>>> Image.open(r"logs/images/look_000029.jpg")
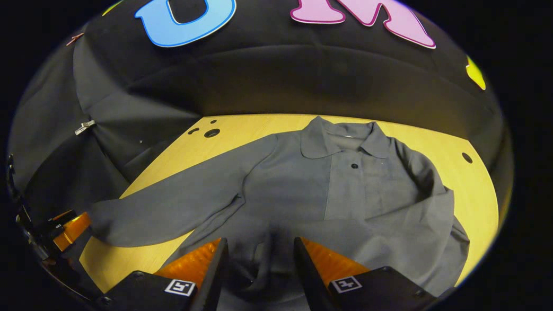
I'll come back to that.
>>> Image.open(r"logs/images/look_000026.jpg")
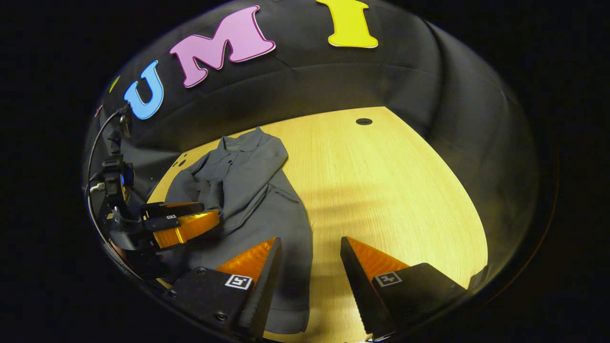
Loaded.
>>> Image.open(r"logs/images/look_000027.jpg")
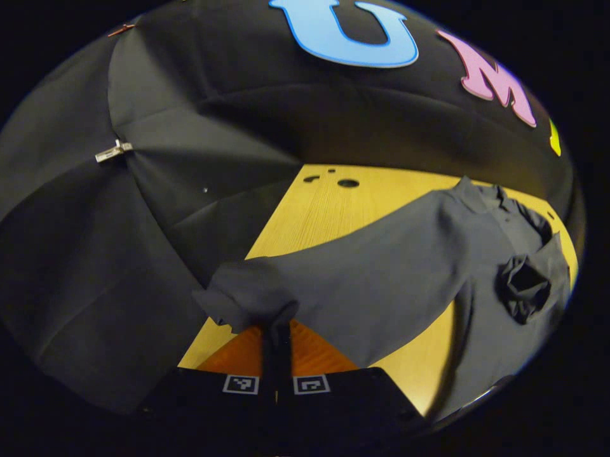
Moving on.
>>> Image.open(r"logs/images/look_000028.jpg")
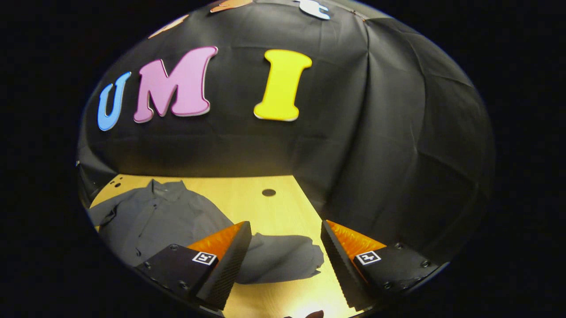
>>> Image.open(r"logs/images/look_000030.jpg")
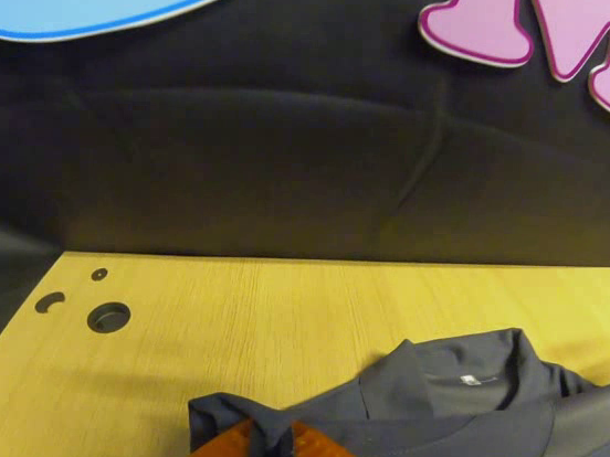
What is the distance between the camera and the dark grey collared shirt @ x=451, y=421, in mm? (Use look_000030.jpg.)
Approximately 245 millimetres.

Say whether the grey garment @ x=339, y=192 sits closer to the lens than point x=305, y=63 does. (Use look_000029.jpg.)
Yes.

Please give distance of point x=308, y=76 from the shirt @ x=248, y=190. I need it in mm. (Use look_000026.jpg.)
Approximately 431 millimetres.

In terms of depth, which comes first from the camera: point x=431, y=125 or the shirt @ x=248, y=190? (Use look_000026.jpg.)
The shirt @ x=248, y=190.

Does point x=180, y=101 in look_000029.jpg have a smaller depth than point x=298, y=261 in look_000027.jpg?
No.

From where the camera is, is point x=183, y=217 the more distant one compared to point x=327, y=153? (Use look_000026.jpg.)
No.

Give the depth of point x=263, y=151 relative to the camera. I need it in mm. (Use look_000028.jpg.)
Approximately 548 millimetres.

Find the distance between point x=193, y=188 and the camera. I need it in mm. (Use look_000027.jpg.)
Approximately 474 millimetres.

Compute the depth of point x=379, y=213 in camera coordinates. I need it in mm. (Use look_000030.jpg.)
Approximately 392 millimetres.

